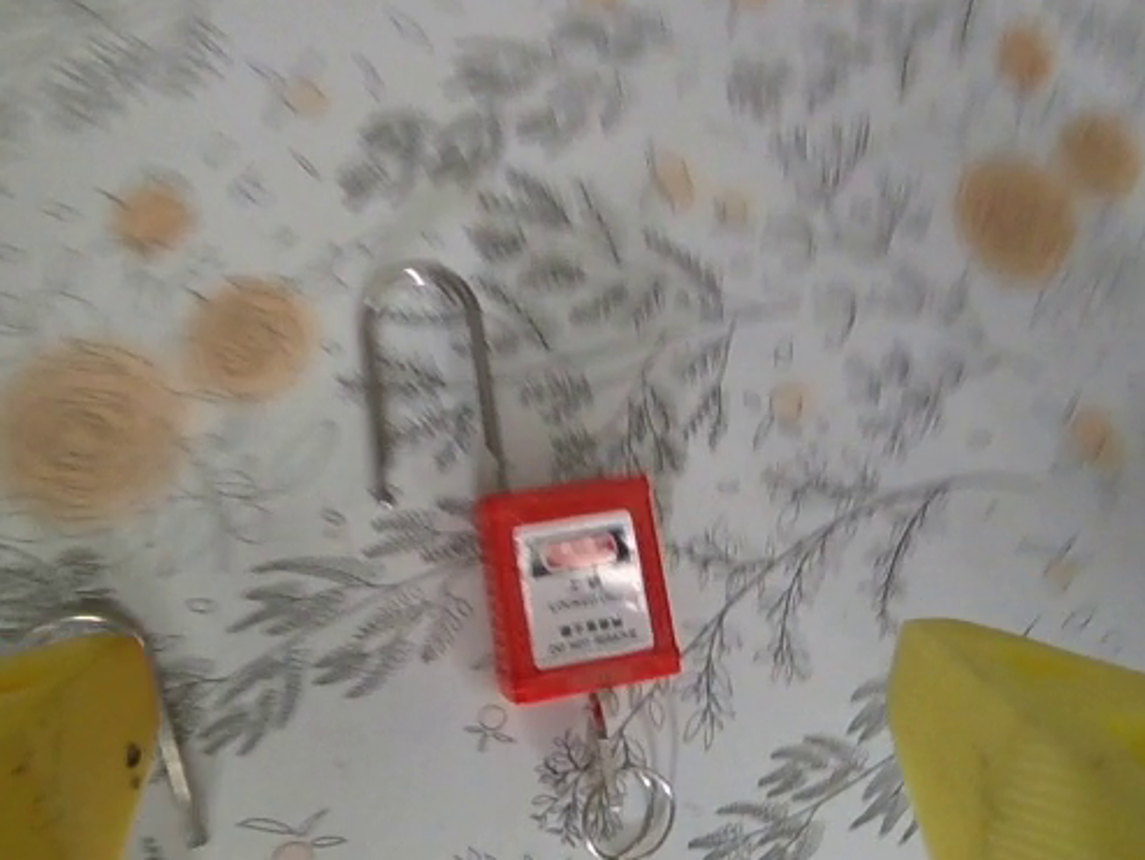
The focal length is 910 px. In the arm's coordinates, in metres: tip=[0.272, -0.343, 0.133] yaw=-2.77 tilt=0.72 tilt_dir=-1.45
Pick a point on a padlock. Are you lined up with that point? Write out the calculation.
Padlock: at (575, 585)
Where the gripper would land if lowered straight down: (410, 613)
Gap right in the image ≈ 0.034 m
Gap up in the image ≈ 0.006 m
Image right, in the arm's axes = (cos(yaw), sin(yaw)) = (cos(-2.77), sin(-2.77)) = (-0.932, -0.363)
Image up, in the arm's axes = (-sin(yaw), cos(yaw)) = (0.363, -0.932)
Move = gap right × image right + gap up × image up = 0.034 × (-0.932, -0.363) + 0.006 × (0.363, -0.932) = (-0.030, -0.018) m
New position = tip + move = (0.272, -0.343) + (-0.030, -0.018) = (0.242, -0.361) m
Distance to move = √((-0.030)² + (-0.018)²) = 0.035 m
Lined up (within 0.02 m)? 0.035 ≥ 0.02, so no
